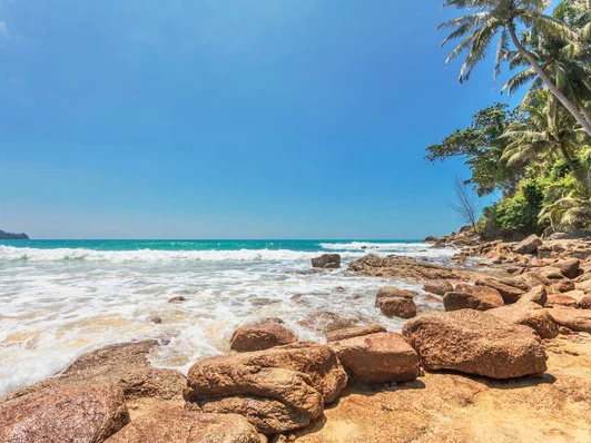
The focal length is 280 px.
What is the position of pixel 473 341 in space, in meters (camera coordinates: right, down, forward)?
(1.94, 1.30, 3.06)

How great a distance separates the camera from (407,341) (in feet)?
11.5

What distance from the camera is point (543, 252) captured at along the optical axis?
15.9 meters

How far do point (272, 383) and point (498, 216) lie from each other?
3300 centimetres

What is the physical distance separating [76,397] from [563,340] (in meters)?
5.84

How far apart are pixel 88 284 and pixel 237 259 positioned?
1165cm

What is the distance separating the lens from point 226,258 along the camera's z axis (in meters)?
21.8

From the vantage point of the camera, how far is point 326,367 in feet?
9.12

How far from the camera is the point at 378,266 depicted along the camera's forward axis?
13.9 metres

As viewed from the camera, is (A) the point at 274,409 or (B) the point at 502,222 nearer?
(A) the point at 274,409

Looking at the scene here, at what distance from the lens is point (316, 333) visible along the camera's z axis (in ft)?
16.2

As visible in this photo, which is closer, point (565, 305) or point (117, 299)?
point (565, 305)

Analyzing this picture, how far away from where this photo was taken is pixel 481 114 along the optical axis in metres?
31.1

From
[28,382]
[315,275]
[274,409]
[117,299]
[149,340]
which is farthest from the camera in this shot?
[315,275]

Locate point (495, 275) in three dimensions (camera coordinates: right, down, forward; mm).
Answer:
(8207, 2213, 11487)

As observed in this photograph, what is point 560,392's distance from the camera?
2671mm

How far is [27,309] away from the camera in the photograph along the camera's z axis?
21.1 ft

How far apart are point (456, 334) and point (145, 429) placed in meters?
3.11

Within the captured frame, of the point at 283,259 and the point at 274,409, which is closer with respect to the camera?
the point at 274,409

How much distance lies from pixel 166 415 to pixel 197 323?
3.55m

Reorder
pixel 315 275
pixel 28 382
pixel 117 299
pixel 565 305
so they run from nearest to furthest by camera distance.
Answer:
pixel 28 382 → pixel 565 305 → pixel 117 299 → pixel 315 275

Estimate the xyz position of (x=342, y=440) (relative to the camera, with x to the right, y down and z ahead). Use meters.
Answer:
(0.37, 1.71, 2.19)

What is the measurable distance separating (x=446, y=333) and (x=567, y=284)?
6980 millimetres
